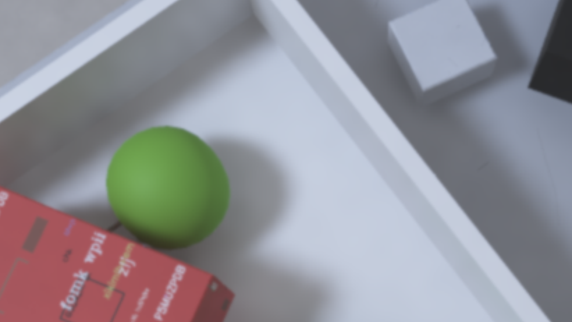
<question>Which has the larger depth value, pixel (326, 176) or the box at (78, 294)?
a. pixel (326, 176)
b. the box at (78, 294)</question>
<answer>a. pixel (326, 176)</answer>
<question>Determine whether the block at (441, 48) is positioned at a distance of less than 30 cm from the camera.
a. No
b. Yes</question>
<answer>a. No</answer>
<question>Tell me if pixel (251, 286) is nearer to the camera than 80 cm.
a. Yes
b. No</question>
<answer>a. Yes</answer>
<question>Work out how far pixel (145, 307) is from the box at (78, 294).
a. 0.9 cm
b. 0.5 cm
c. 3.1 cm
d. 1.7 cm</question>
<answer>c. 3.1 cm</answer>
